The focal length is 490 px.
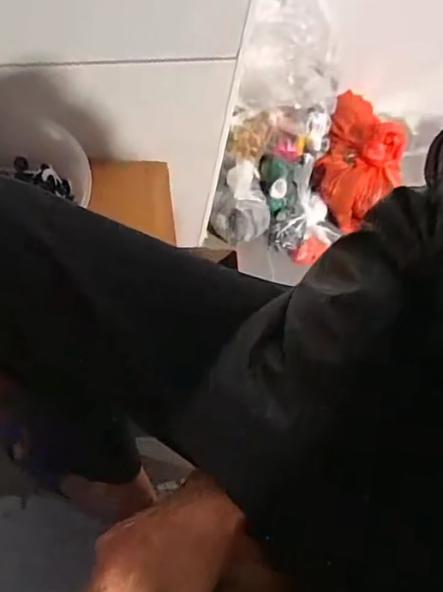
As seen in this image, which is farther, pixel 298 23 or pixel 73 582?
pixel 298 23

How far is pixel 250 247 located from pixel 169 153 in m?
0.374

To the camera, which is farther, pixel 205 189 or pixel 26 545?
pixel 205 189

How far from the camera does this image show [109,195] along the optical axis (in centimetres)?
76.5

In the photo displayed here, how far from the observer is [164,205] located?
2.631 ft

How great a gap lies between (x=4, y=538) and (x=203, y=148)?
668 millimetres

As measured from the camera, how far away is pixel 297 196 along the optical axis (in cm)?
102.3

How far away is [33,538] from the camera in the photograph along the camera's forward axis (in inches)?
27.52

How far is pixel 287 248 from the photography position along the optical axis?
1018mm

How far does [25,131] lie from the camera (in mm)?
661

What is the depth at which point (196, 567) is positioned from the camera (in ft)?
0.922

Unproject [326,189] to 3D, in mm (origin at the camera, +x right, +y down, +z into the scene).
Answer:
(199, -201, 1057)

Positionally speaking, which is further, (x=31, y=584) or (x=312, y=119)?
(x=312, y=119)

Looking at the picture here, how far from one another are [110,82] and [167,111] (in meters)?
0.089

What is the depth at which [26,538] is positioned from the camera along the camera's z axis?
0.695 metres

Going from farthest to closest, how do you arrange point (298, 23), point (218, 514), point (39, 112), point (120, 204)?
point (298, 23)
point (120, 204)
point (39, 112)
point (218, 514)

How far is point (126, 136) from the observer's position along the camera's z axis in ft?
2.394

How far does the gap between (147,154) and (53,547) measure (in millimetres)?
621

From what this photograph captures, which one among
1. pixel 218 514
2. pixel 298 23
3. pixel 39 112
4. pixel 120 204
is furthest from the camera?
pixel 298 23

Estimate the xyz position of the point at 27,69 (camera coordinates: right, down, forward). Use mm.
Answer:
(-234, -264, 612)

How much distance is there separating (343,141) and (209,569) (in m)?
0.939

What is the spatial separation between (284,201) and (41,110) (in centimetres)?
53.0

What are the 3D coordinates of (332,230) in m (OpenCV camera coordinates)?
(0.213, -0.121, 1.051)
